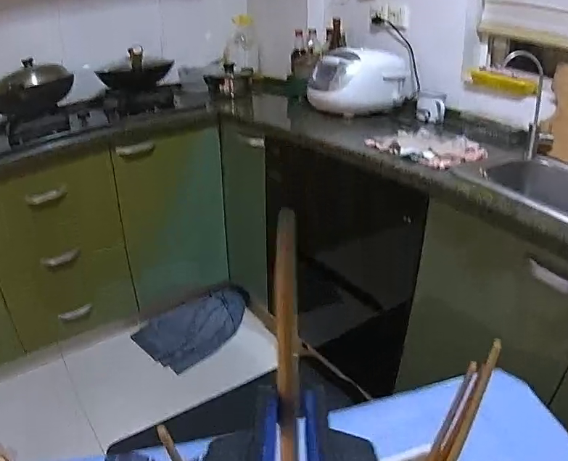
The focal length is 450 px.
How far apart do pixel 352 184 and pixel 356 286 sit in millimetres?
280

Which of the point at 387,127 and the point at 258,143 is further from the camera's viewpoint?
the point at 258,143

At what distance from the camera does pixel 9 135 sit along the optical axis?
4.257ft

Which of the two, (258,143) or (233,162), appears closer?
(258,143)

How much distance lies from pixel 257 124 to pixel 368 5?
2.294 ft

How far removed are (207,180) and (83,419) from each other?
3.063ft

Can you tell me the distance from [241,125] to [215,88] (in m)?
0.37

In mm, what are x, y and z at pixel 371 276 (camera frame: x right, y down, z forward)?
(221, 114, 1114)

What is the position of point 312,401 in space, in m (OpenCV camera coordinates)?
(0.007, 0.044, 0.110)

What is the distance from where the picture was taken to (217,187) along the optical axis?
1.64 m

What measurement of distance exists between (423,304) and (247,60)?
1485mm

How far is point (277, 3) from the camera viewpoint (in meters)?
1.81

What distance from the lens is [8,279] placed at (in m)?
1.27

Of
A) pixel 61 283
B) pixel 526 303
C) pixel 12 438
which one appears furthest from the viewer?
pixel 61 283

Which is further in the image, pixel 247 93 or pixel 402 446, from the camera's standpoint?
pixel 247 93

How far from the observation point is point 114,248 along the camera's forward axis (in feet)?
4.86

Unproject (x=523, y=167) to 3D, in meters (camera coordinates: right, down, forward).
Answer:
(0.585, -0.173, 0.983)

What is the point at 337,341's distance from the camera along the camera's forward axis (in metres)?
1.32

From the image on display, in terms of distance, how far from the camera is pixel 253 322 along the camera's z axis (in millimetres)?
1725

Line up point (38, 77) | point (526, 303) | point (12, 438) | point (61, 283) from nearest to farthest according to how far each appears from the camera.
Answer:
point (526, 303), point (12, 438), point (38, 77), point (61, 283)

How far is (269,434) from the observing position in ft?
0.31

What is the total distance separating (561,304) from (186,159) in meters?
1.24

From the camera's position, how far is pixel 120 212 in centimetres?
144.5
